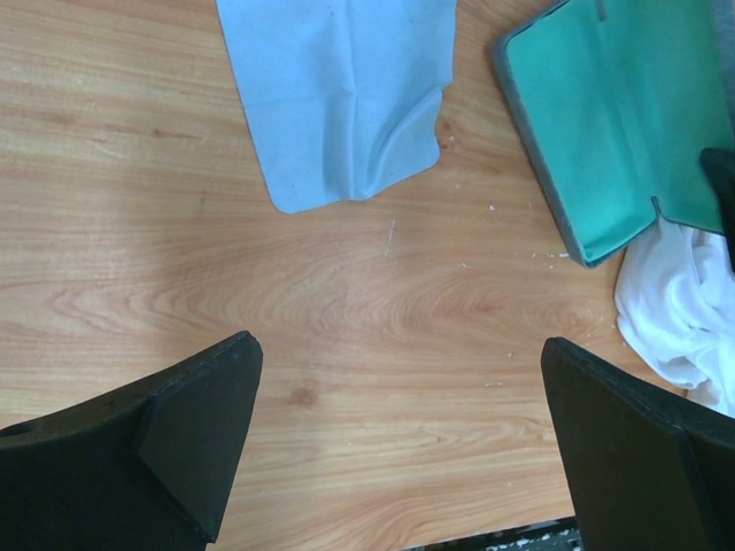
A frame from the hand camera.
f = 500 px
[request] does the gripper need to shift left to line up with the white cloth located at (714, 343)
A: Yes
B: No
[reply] B
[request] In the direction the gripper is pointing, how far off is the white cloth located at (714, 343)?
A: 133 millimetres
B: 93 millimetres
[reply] A
